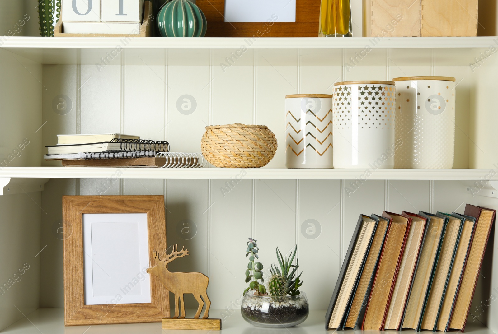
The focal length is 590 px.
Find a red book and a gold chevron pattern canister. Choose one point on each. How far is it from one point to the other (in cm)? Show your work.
Red book: at (386, 271), depth ≈ 104.5 cm
Gold chevron pattern canister: at (308, 131), depth ≈ 106.3 cm
Gap in the image plane ≈ 28.3 cm
Depth gap = 106.3 − 104.5 = 1.8 cm
Distance = √(gap in the image plane² + depth gap²) = √(28.3² + 1.8²) = 28.4 cm
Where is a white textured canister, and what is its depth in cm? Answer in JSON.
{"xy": [425, 122], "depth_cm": 103.5}
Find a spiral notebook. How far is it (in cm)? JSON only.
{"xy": [145, 161], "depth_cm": 101.7}
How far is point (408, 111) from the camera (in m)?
1.047
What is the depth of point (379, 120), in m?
1.009
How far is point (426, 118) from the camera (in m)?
1.035
